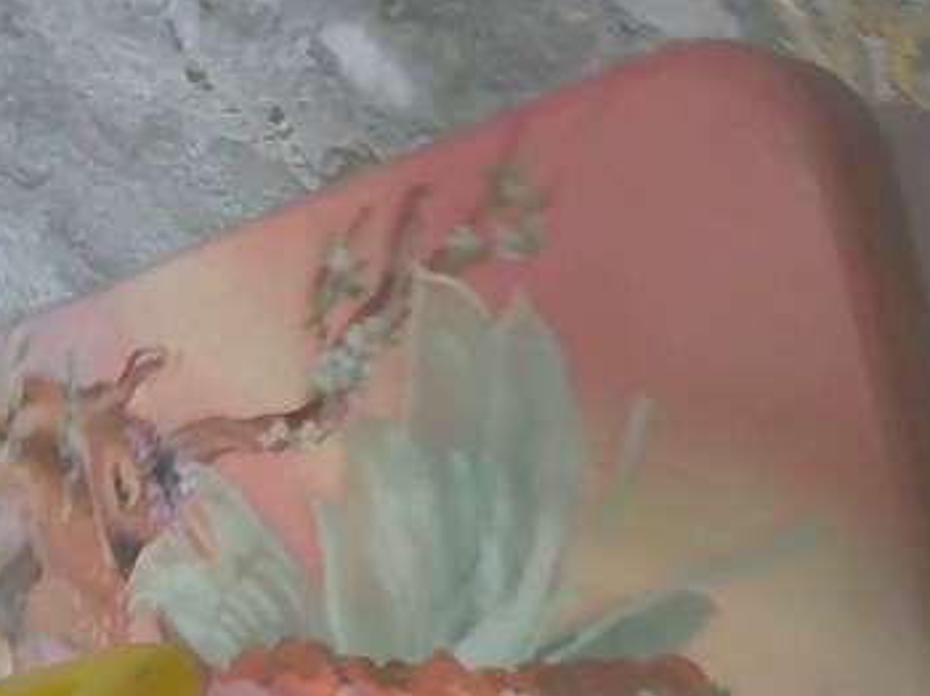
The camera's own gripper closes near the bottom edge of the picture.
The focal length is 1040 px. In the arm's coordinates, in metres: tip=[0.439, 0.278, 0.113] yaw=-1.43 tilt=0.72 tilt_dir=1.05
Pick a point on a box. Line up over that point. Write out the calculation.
Box: at (631, 452)
Going straight down, the gripper lands at: (665, 657)
Gap right in the picture ≈ -0.003 m
Gap up in the picture ≈ 0.020 m
Picture right, in the arm's axes = (cos(yaw), sin(yaw)) = (cos(-1.43), sin(-1.43)) = (0.140, -0.990)
Picture up, in the arm's axes = (-sin(yaw), cos(yaw)) = (0.990, 0.140)
Move = gap right × picture right + gap up × picture up = -0.003 × (0.140, -0.990) + 0.020 × (0.990, 0.140) = (0.019, 0.006) m
Target = tip + move = (0.439, 0.278) + (0.019, 0.006) = (0.458, 0.284) m
Length of the move = √(0.019² + 0.006²) = 0.01992 m
Lined up already (within 0.02 m)? 0.01992 < 0.02, so yes
